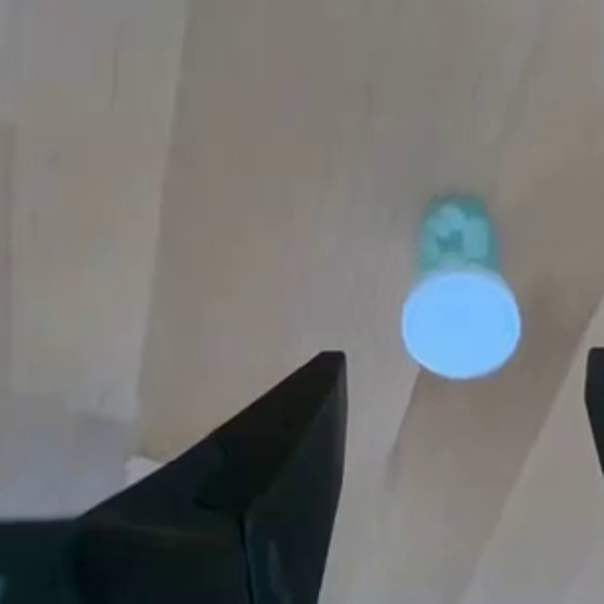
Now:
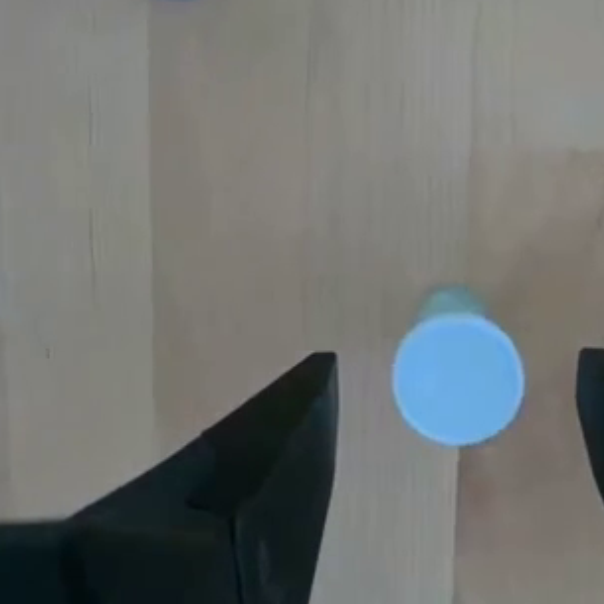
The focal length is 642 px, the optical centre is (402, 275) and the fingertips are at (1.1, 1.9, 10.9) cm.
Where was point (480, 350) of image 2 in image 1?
[486, 309]
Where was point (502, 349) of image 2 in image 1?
[505, 306]
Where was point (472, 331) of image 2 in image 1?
[480, 289]
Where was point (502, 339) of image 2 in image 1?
[506, 297]
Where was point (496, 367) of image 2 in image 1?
[498, 321]
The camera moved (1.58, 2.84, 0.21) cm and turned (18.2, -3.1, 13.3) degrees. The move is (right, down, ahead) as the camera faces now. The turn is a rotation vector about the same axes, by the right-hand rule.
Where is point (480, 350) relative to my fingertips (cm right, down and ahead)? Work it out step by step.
Same point in image 1: (486, 309)
Lens distortion: small
Without the rotation = (486, 309) rotated by (-18.2, 3.1, -13.3) degrees = (559, 497)
Parallax in y = 497 - 350 = 147 px
Pixels from centre = 497 - 275 = 222 px
Depth = (focal length * move down - pixels from centre * move ahead) / parallax = (642 * 2.84 - 222 * 0.21) / 147 = (1823.28 - 46.62) / 147 = 1776.66 / 147 = 12.1 cm
Right of the camera = (x - centre x) * depth / focal length = (480 - 402) * 12.1 / 642 = 1.5 cm
Down from the camera = (y - centre y) * depth / focal length = (350 - 275) * 12.1 / 642 = 1.4 cm
Offset = (right, down, depth) - fingertips = (1.5, 1.4, 12.1) - (1.1, 1.9, 10.9) = (0.4, -0.5, 1.2) cm
Would closing now pinch that exact spot? maybe
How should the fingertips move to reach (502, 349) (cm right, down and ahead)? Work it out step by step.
Same point in image 1: (505, 306)
Lens distortion: small
Without the rotation = (505, 306) rotated by (-18.2, 3.1, -13.3) degrees = (578, 489)
Parallax in y = 489 - 349 = 140 px
Pixels from centre = 489 - 275 = 214 px
Depth = (focal length * move down - pixels from centre * move ahead) / parallax = (642 * 2.84 - 214 * 0.21) / 140 = (1823.28 - 44.94) / 140 = 1778.34 / 140 = 12.7 cm
Right of the camera = (x - centre x) * depth / focal length = (502 - 402) * 12.7 / 642 = 2.0 cm
Down from the camera = (y - centre y) * depth / focal length = (349 - 275) * 12.7 / 642 = 1.5 cm
Offset = (right, down, depth) - fingertips = (2.0, 1.5, 12.7) - (1.1, 1.9, 10.9) = (0.9, -0.4, 1.8) cm
Would closing now pinch that exact spot? no
